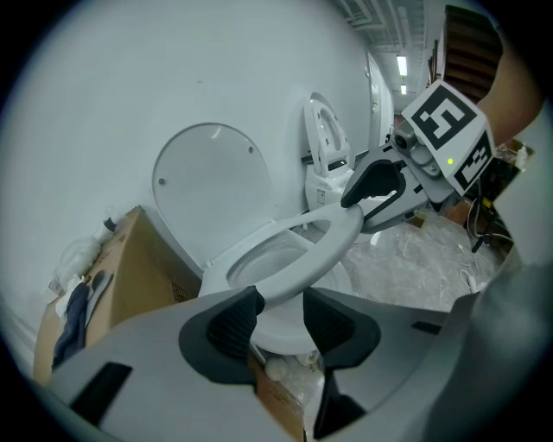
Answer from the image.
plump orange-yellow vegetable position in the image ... No plump orange-yellow vegetable in view
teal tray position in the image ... Can't see any teal tray
lid position in the image ... (208,186)
